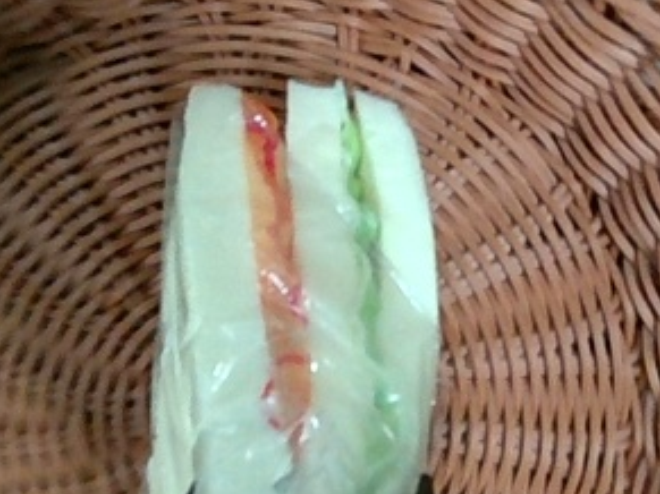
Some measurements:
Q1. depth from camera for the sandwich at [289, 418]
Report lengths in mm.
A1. The distance between the camera and the sandwich at [289, 418] comes out to 146 millimeters.

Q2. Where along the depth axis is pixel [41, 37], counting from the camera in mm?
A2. The camera sees pixel [41, 37] at a depth of 231 millimeters.

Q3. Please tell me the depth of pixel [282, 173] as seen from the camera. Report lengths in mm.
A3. Looking through the camera, pixel [282, 173] is about 171 millimeters away.

